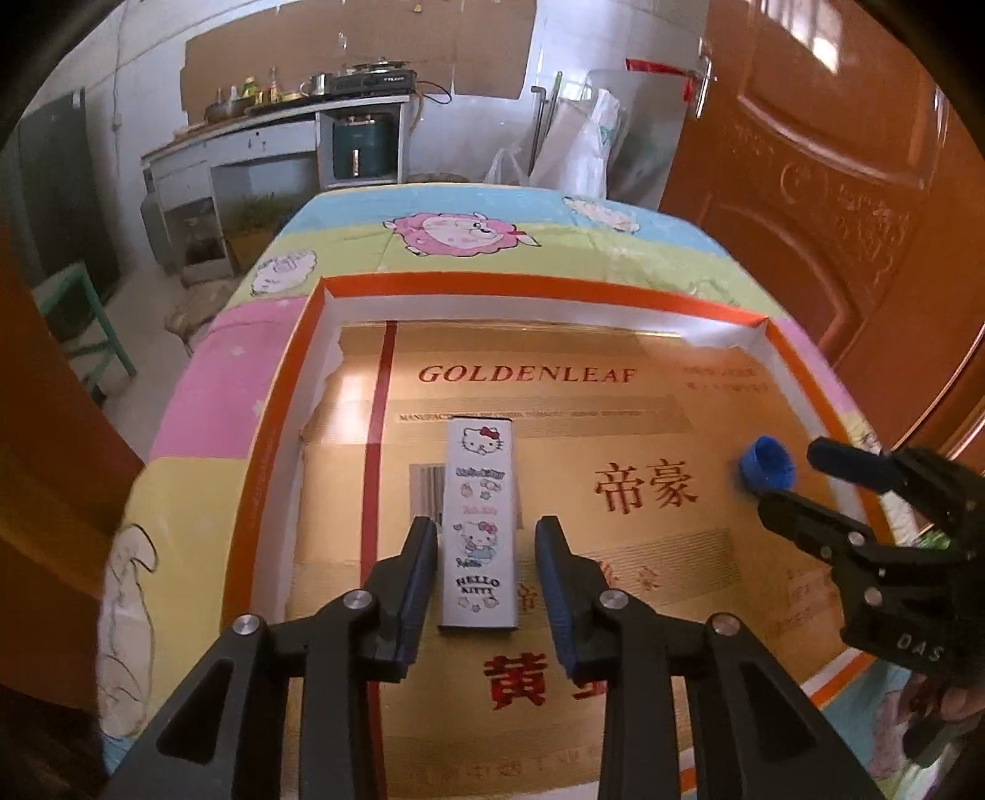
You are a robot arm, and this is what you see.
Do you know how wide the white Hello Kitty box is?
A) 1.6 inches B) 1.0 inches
B) 1.0 inches
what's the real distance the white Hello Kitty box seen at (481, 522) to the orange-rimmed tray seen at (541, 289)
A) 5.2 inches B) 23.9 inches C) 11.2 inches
A) 5.2 inches
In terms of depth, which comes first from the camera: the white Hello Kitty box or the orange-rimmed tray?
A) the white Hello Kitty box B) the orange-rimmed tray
A) the white Hello Kitty box
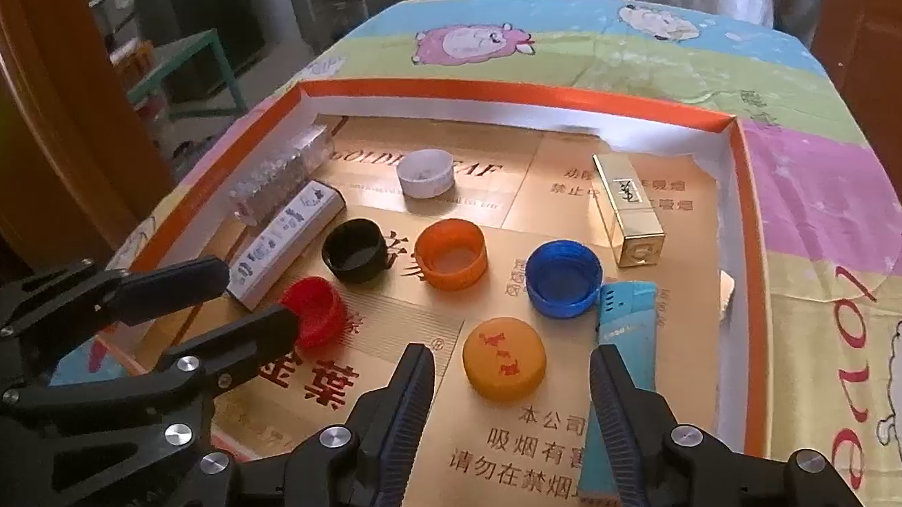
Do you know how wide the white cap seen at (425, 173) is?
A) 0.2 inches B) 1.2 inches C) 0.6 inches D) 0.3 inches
B) 1.2 inches
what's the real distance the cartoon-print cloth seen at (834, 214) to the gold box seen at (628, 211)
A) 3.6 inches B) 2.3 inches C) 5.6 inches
C) 5.6 inches
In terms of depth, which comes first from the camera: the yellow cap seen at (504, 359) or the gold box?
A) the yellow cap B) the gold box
A) the yellow cap
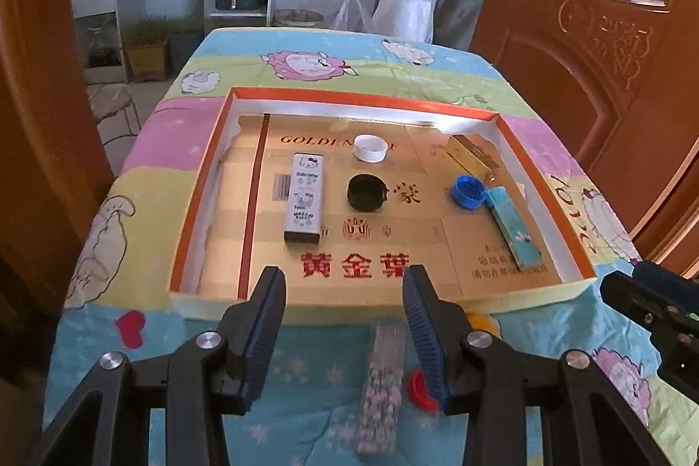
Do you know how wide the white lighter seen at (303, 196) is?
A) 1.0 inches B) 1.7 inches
A) 1.0 inches
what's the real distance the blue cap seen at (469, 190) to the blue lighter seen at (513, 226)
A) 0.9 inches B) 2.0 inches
B) 2.0 inches
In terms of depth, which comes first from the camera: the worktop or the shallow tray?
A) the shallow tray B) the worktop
B) the worktop
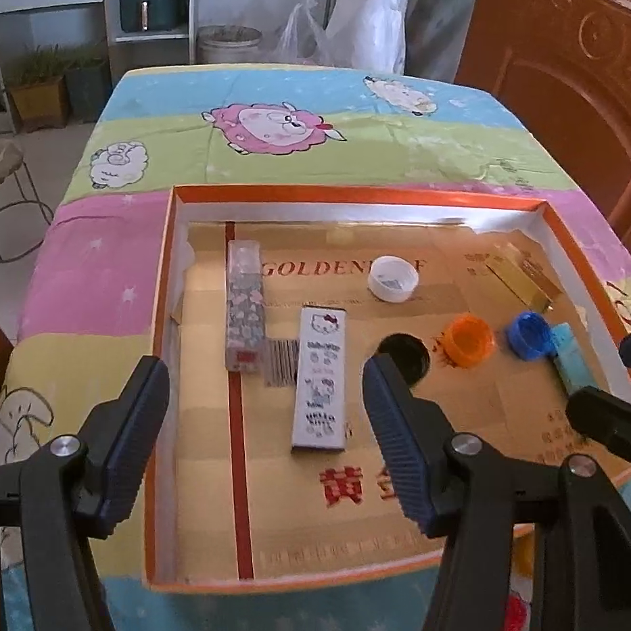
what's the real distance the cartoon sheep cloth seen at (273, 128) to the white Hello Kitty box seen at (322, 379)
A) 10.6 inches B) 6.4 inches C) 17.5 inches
A) 10.6 inches
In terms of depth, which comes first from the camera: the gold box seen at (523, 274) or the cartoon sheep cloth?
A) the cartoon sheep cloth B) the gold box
B) the gold box
